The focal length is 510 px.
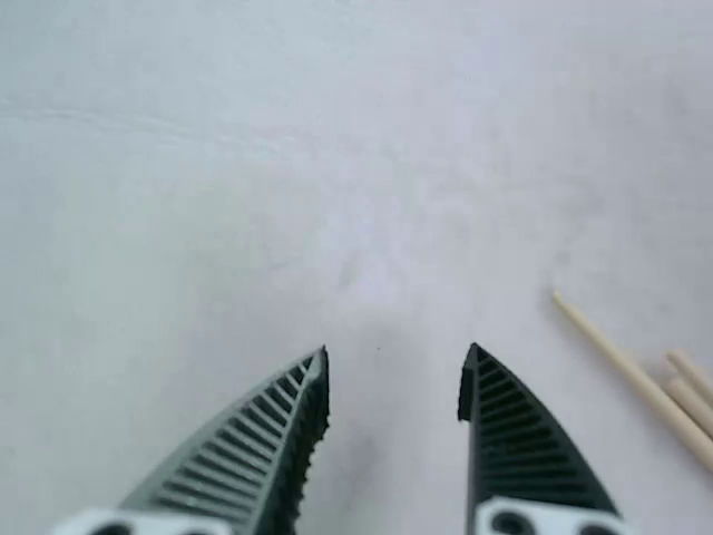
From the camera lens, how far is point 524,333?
0.559ft

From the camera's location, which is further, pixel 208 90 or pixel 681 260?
pixel 208 90

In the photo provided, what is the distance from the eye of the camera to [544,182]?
0.611 feet

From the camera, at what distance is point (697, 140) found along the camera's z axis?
181 mm

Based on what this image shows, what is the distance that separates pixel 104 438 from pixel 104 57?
17.4 centimetres

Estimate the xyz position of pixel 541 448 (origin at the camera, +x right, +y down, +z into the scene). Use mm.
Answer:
(38, 36, 99)

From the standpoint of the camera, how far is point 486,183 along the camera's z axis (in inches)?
7.48

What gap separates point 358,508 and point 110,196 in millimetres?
157

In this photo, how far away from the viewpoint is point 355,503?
0.161 metres

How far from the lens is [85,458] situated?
7.15 inches

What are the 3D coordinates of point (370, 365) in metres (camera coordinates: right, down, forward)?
(0.009, 0.036, 0.175)

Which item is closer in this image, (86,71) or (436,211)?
(436,211)

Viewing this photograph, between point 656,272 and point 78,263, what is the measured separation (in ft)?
0.710

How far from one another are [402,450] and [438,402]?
0.063 feet

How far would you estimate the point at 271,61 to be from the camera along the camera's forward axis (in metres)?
0.225

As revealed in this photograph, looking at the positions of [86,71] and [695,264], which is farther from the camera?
[86,71]

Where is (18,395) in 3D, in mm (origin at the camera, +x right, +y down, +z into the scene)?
(-124, 51, 194)

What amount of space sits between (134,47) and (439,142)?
0.502 ft

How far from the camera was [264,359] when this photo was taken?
18.0cm

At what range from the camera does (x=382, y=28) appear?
0.732ft

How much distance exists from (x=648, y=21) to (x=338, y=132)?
0.426ft
